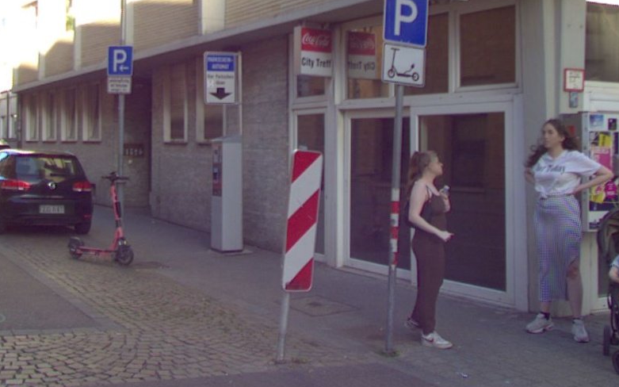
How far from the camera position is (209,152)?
44.5ft

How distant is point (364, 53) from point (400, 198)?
4.32m

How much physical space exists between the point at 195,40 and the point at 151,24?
2678 millimetres

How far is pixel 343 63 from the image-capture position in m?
10.1

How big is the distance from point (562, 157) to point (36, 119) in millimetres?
20696

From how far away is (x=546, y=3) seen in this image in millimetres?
7443

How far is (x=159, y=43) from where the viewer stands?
1423 centimetres

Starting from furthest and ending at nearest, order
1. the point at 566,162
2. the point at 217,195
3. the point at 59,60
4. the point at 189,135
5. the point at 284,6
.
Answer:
1. the point at 59,60
2. the point at 189,135
3. the point at 217,195
4. the point at 284,6
5. the point at 566,162

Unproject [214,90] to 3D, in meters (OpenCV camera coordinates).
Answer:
(-1.68, -1.75, 13.70)

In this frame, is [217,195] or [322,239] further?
[217,195]

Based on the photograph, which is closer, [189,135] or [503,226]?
[503,226]

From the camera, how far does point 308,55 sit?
9.86 meters

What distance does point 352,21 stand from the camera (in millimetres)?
9965

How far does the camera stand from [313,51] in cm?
994

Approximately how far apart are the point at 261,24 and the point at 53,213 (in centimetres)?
495

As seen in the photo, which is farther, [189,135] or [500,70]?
[189,135]

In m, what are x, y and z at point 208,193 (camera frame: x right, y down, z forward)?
(-1.75, 0.00, 13.65)

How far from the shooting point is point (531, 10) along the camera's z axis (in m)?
7.57

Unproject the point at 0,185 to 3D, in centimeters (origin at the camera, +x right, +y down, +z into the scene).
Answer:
(-517, -10, 1274)

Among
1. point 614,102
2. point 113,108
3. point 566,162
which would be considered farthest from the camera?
point 113,108

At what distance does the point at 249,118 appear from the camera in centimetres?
1186

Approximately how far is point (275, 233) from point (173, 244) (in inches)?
80.8

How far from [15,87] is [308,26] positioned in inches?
679
